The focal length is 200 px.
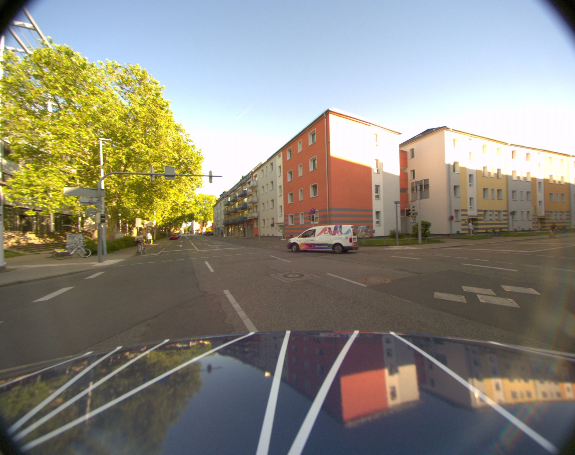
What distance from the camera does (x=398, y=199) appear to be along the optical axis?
896 inches

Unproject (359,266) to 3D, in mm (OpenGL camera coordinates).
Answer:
(3009, -1564, -8623)

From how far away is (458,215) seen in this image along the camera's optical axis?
23457 mm

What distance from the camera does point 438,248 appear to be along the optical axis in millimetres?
15434

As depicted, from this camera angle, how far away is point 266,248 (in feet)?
62.2

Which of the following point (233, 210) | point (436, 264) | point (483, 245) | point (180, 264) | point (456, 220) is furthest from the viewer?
point (233, 210)

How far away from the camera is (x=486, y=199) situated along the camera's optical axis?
25540 millimetres

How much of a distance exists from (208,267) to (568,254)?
63.3 ft

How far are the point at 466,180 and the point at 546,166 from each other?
19561 mm

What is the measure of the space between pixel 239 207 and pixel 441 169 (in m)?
36.0

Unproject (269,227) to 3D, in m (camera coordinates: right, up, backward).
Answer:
(-3.07, 0.30, -31.91)

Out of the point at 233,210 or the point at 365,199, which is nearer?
the point at 365,199

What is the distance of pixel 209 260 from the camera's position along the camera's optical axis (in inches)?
466

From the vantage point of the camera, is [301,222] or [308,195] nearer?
[308,195]

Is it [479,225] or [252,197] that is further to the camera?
[252,197]

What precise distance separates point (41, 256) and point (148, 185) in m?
16.2

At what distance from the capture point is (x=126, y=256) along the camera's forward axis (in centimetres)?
1553

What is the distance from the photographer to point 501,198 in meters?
26.7

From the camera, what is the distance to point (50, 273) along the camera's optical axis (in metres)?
9.26

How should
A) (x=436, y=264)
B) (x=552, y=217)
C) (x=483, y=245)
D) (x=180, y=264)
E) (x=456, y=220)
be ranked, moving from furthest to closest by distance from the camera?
(x=552, y=217)
(x=456, y=220)
(x=483, y=245)
(x=180, y=264)
(x=436, y=264)

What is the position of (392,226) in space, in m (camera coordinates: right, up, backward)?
(11.46, 0.40, -22.31)

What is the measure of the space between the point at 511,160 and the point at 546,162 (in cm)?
903

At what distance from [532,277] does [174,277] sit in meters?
12.2
